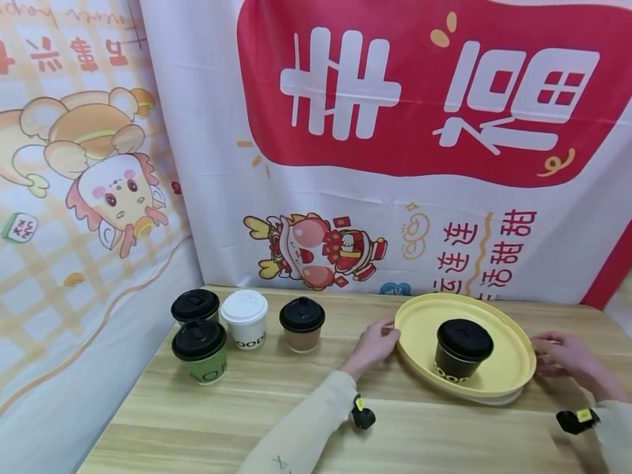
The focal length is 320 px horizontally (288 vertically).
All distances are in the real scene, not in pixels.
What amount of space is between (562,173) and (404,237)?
0.33m

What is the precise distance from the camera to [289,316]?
611 mm

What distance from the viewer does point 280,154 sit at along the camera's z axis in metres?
0.64

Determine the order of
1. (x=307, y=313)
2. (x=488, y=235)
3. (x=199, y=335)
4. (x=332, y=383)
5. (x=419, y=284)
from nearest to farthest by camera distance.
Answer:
(x=332, y=383)
(x=199, y=335)
(x=307, y=313)
(x=488, y=235)
(x=419, y=284)

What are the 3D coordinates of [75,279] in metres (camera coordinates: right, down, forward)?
(-0.370, 0.073, 0.494)

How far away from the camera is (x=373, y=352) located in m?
0.55

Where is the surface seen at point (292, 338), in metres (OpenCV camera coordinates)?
(-0.048, 0.236, 0.661)

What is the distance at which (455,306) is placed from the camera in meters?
0.69

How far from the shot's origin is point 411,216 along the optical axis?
704mm

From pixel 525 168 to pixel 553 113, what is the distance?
0.11m

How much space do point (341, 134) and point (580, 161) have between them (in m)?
0.44

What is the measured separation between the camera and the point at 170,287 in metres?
0.74

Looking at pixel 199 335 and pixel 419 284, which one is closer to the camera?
pixel 199 335

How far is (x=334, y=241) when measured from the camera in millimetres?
749

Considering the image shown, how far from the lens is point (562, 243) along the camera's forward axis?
67.1cm

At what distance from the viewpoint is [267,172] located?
0.67 m

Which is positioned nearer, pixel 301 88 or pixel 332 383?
pixel 332 383

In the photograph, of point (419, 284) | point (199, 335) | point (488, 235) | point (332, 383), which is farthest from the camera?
point (419, 284)

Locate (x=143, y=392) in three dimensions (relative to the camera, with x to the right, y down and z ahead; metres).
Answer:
(-0.309, 0.310, 0.573)

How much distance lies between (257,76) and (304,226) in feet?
1.11

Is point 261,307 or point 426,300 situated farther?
point 426,300

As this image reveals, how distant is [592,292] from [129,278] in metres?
1.03

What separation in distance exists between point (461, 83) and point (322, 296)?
1.938 feet
